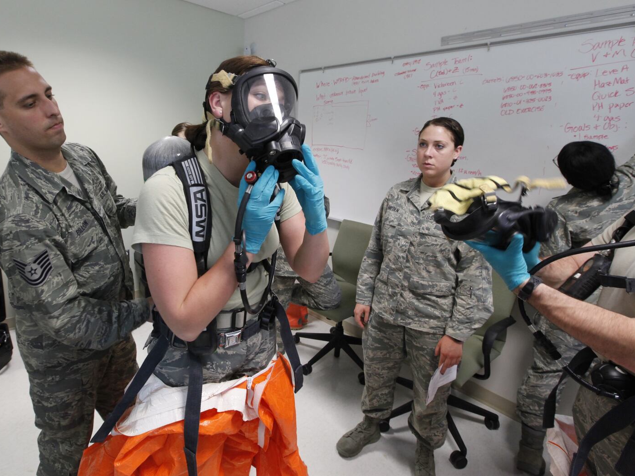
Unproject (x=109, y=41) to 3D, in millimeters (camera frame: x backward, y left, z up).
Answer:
(-3020, 1805, 1705)

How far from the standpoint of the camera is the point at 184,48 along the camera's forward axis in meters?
3.47

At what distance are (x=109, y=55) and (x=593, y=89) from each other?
3.53 meters

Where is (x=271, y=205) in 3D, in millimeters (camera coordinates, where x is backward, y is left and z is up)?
(-844, 110, 77)

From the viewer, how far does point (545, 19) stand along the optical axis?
1.94 metres

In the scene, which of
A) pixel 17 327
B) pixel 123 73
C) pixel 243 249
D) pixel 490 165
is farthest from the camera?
pixel 123 73

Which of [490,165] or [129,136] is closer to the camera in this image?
[490,165]

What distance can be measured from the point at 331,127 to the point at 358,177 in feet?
1.72

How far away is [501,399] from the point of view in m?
2.33

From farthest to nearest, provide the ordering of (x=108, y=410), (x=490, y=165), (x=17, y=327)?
(x=490, y=165) → (x=108, y=410) → (x=17, y=327)

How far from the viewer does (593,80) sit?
1.84 metres

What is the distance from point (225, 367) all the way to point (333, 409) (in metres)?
1.54

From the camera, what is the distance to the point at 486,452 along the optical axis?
6.70ft

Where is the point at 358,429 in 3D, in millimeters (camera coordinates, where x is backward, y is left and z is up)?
(-2024, -228, -1083)

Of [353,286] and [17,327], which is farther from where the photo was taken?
[353,286]

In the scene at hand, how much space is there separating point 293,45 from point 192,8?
109 cm

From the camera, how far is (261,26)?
142 inches

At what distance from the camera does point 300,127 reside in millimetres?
860

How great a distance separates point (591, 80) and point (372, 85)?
1.36 metres

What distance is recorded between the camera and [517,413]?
6.82ft

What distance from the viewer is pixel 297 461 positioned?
40.4 inches

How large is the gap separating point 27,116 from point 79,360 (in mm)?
832

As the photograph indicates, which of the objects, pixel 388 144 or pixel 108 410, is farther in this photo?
pixel 388 144
